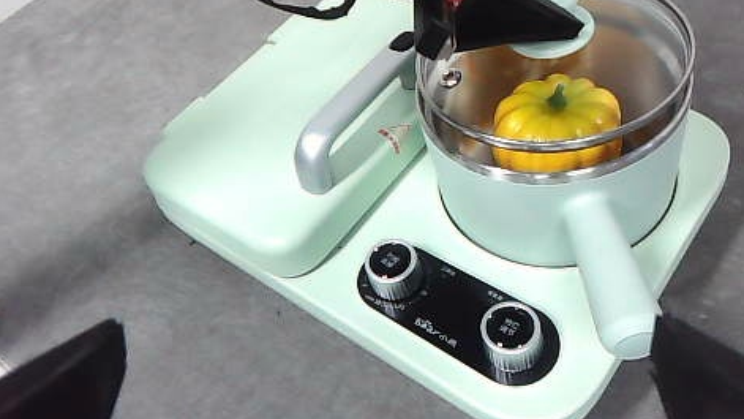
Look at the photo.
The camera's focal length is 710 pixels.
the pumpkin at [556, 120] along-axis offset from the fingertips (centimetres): 31.6
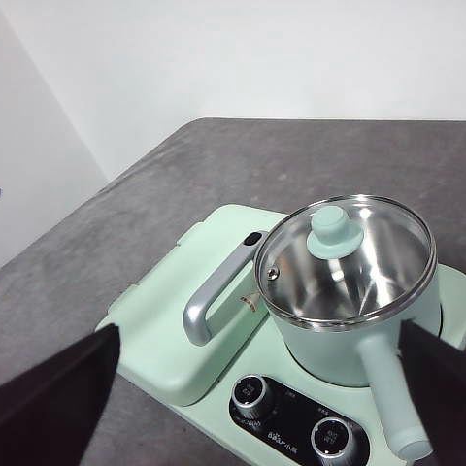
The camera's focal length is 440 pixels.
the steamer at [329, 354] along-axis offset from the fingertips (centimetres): 19.4
